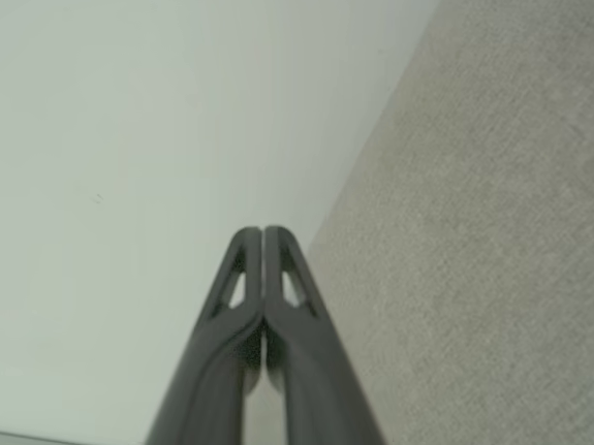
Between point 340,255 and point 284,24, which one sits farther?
point 284,24

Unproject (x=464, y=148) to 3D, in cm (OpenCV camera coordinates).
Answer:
(8.9, -4.0, 27.7)

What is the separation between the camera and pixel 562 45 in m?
0.22

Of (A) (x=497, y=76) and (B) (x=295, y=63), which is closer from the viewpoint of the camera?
(A) (x=497, y=76)

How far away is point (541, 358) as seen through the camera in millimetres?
193

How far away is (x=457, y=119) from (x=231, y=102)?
34.7cm

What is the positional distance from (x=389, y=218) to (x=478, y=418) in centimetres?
15.6

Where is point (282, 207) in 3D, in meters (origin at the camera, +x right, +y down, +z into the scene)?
(-0.021, -0.022, 0.692)

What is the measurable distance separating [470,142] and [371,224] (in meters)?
0.12

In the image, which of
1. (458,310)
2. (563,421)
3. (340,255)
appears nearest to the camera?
(563,421)

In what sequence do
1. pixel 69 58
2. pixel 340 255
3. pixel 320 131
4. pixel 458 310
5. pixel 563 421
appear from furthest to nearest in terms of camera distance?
pixel 320 131 > pixel 69 58 > pixel 340 255 > pixel 458 310 > pixel 563 421

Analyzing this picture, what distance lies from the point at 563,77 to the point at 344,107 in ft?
1.37

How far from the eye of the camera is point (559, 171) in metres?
0.21

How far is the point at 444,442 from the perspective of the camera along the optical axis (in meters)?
0.23

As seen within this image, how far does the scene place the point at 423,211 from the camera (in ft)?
1.00

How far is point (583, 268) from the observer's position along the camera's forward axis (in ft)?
0.61

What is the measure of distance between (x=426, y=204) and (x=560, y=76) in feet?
0.34

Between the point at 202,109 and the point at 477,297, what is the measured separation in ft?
1.41

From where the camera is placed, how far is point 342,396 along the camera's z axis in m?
0.07

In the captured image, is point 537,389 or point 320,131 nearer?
point 537,389

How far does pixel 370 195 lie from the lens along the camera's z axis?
0.39 meters

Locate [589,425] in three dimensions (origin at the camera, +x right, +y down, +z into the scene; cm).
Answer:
(9.5, 6.6, 17.0)

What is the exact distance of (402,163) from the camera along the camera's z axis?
349 mm
